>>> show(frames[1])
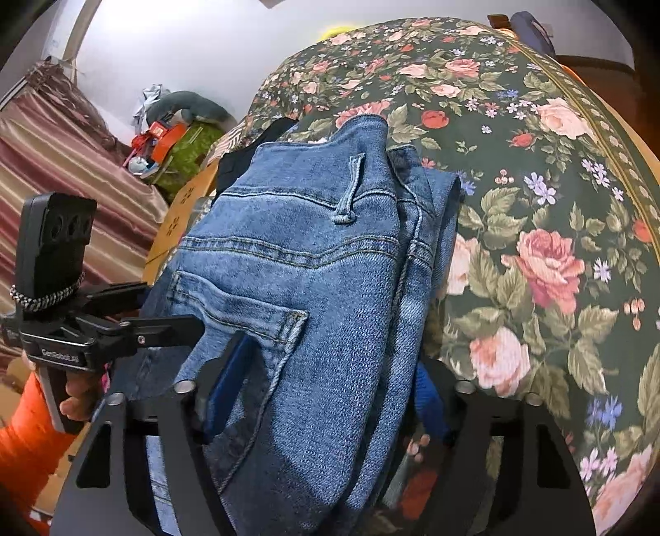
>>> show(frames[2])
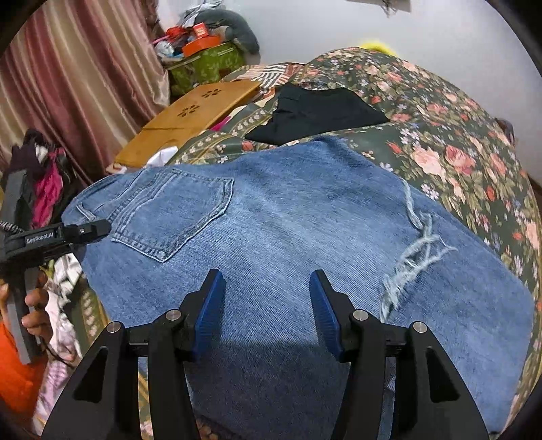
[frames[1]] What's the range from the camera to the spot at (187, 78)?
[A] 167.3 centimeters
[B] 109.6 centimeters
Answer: [B]
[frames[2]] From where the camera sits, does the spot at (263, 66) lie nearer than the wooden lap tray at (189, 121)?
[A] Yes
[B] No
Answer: [B]
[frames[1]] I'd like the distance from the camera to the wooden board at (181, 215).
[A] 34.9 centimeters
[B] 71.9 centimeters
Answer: [B]
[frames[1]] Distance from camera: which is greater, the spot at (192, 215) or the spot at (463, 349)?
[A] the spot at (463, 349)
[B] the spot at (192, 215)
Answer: [B]
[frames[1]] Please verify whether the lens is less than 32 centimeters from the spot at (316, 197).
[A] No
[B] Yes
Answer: [B]
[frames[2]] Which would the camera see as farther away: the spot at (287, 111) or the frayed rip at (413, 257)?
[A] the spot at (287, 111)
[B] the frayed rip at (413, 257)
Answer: [A]
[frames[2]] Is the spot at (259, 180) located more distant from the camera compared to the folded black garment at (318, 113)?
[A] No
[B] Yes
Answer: [A]
